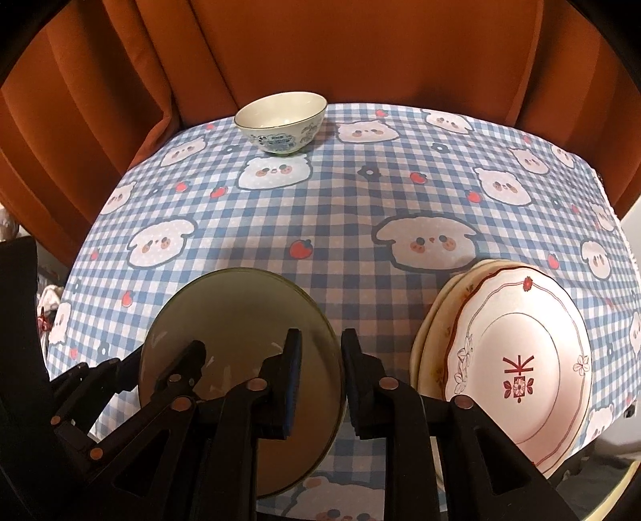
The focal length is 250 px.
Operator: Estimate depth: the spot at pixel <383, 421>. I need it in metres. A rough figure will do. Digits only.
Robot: 0.06
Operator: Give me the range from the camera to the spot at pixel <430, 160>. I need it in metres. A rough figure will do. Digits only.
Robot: 0.30
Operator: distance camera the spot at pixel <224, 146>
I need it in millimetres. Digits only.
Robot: 356
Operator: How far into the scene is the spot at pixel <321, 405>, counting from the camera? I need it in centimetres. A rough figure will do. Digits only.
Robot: 10
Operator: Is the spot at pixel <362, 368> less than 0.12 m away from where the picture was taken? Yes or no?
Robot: Yes
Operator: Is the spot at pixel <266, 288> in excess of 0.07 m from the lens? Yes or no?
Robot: Yes
